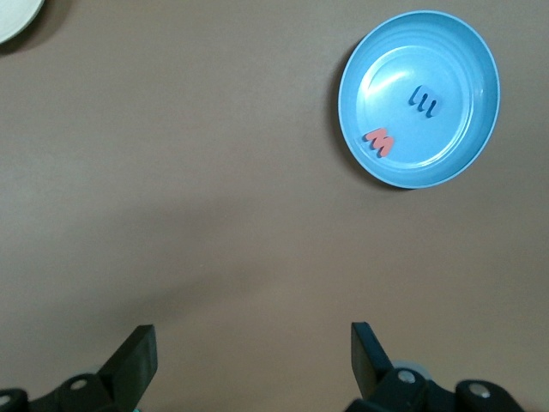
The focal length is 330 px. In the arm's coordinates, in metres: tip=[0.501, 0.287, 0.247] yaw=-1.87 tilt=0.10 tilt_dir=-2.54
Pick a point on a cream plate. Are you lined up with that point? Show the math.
Cream plate: at (15, 22)
Spot straight below the gripper: (248, 219)
Error right in the image ≈ -0.229 m
Error up in the image ≈ 0.216 m
Image right, in the arm's axes = (cos(yaw), sin(yaw)) = (cos(-1.87), sin(-1.87)) = (-0.295, -0.956)
Image up, in the arm's axes = (-sin(yaw), cos(yaw)) = (0.956, -0.295)
Move = error right * image right + error up * image up = -0.229 * (-0.295, -0.956) + 0.216 * (0.956, -0.295) = (0.274, 0.155) m
Target = tip + move = (0.501, 0.287) + (0.274, 0.155) = (0.775, 0.442) m
Length of the move = sqrt(0.274^2 + 0.155^2) = 0.315 m
Lined up (within 0.02 m)? 0.315 >= 0.02, so no
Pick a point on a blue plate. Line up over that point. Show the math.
Blue plate: at (463, 154)
Spot straight below the gripper: (248, 219)
Error right in the image ≈ 0.266 m
Error up in the image ≈ 0.075 m
Image right, in the arm's axes = (cos(yaw), sin(yaw)) = (cos(-1.87), sin(-1.87)) = (-0.295, -0.956)
Image up, in the arm's axes = (-sin(yaw), cos(yaw)) = (0.956, -0.295)
Move = error right * image right + error up * image up = 0.266 * (-0.295, -0.956) + 0.075 * (0.956, -0.295) = (-0.007, -0.276) m
Target = tip + move = (0.501, 0.287) + (-0.007, -0.276) = (0.494, 0.011) m
Length of the move = sqrt((-0.007)^2 + (-0.276)^2) = 0.276 m
Lined up to begin with (within 0.02 m)? 0.276 >= 0.02, so no
